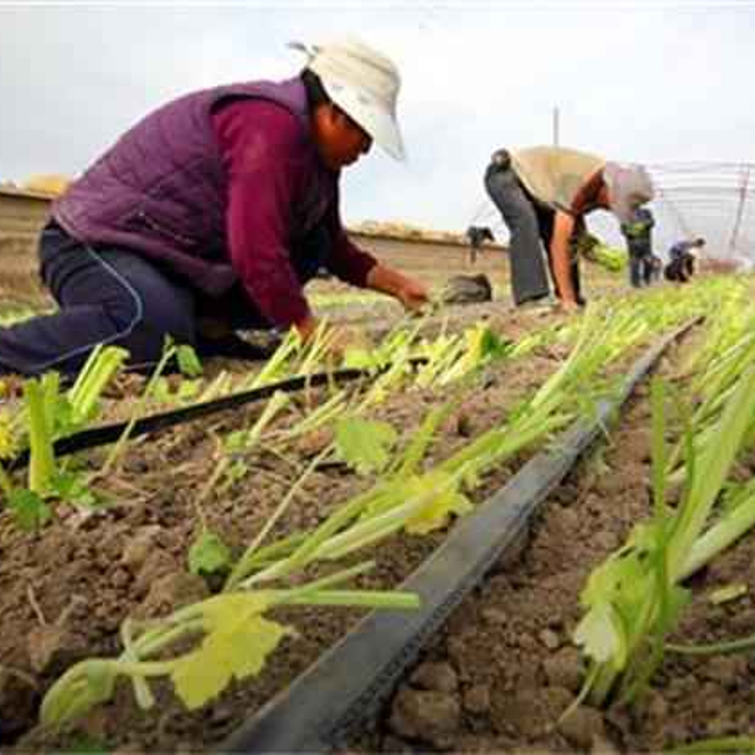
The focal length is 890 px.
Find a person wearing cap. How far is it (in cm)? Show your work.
Location: (556, 213)
Endpoints: (513, 299), (588, 155)
Span in the image = √((588 - 513)² + (299 - 155)²) = 162 px
Actual span ≈ 70.1 cm
Depth = focal length × actual span / span in the image = 890 × 70.1 / 162 = 385.1 cm
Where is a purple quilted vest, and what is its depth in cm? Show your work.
Location: (182, 187)
Endpoints: (67, 227), (311, 144)
Span in the image = √((311 - 67)² + (227 - 144)²) = 258 px
Actual span ≈ 56.4 cm
Depth = focal length × actual span / span in the image = 890 × 56.4 / 258 = 194.6 cm
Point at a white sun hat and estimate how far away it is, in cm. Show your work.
Location: (360, 87)
Endpoints: (326, 44), (405, 159)
Span in the image = √((405 - 326)² + (159 - 44)²) = 140 px
Actual span ≈ 30.9 cm
Depth = focal length × actual span / span in the image = 890 × 30.9 / 140 = 196.4 cm
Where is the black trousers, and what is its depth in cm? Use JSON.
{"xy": [115, 308], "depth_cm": 193.6}
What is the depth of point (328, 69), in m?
1.971
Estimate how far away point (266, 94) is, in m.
1.900
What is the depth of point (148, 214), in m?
1.943
